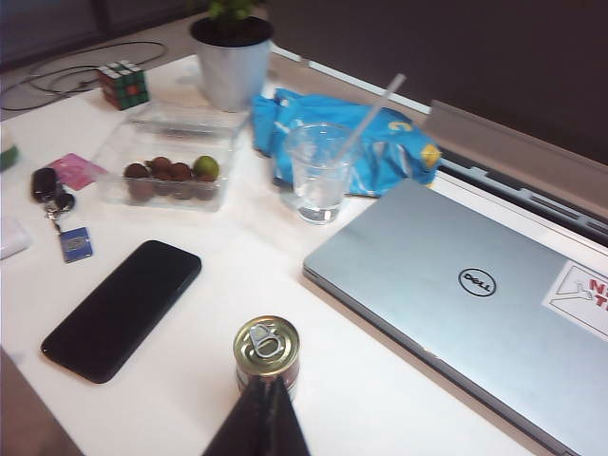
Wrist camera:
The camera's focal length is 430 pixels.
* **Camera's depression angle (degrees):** 44
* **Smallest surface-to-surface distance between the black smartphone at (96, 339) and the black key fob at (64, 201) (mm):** 131
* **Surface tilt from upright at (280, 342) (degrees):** 86
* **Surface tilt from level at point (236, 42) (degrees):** 0
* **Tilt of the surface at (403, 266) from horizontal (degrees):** 1
